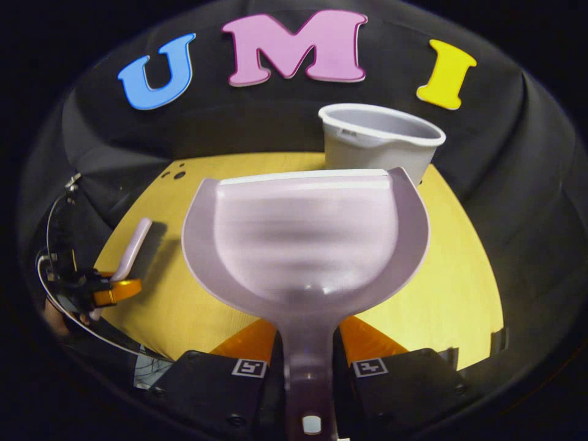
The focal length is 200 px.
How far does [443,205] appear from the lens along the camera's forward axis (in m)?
0.339

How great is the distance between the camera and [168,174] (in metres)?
0.531

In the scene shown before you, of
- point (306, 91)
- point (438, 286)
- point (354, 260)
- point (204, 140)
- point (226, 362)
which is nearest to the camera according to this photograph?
point (226, 362)

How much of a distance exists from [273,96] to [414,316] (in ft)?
1.599

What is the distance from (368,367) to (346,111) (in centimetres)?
38.8

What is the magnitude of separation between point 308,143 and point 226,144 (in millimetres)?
209

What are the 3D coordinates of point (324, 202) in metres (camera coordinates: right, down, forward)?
(0.029, -0.019, 0.181)

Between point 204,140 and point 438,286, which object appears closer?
point 438,286

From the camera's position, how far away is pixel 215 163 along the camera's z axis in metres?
0.526

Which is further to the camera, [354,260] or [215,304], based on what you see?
[215,304]

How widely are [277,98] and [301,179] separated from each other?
0.273 meters

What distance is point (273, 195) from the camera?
191 mm

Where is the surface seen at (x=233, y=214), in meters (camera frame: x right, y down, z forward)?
(-0.061, -0.008, 0.192)

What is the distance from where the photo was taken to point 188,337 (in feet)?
0.648

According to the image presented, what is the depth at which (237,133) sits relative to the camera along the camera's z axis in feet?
1.371

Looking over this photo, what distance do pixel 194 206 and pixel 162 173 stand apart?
549 millimetres

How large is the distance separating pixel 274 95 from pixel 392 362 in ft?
1.468

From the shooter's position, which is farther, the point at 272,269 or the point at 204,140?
the point at 204,140

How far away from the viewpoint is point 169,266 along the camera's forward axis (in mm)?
286

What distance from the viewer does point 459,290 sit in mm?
200

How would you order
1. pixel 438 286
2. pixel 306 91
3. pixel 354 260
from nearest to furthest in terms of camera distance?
pixel 354 260 < pixel 438 286 < pixel 306 91

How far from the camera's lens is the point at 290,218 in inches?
7.14

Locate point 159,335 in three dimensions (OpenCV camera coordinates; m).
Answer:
(-0.210, 0.196, 0.194)
